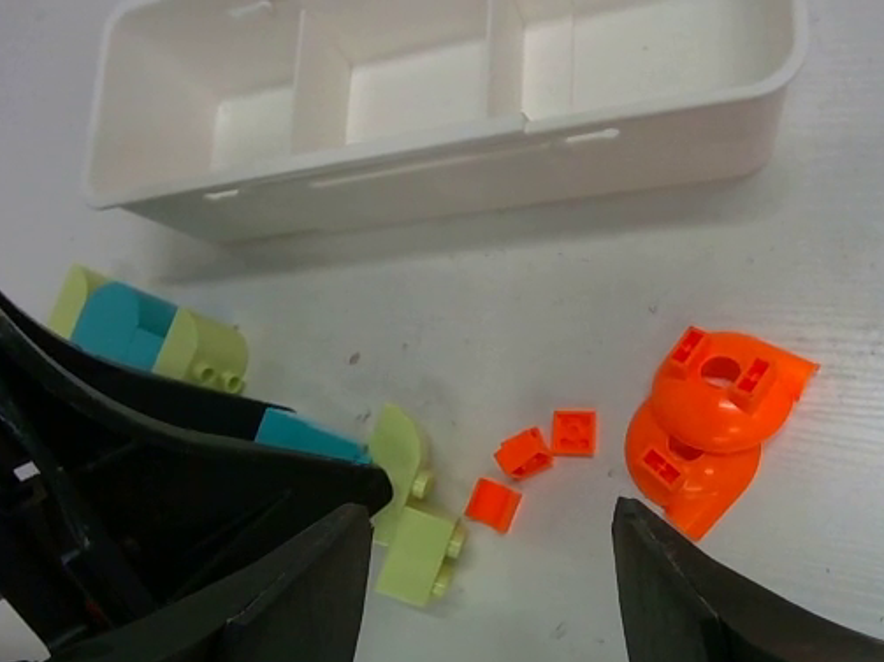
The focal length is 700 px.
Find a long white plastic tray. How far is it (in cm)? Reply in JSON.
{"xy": [442, 176], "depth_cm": 25.6}
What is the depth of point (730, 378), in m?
0.24
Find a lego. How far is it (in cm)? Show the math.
Position in the image: (521, 453)
Edges: (499, 467), (545, 444)
Size in the image = √((545 - 499)² + (467 - 444)²) = 51 px
True size ≈ 1.9 cm
Depth = focal length × true size / size in the image = 700 × 1.9 / 51 = 26.1 cm
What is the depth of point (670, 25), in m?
0.27
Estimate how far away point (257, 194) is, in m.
0.27
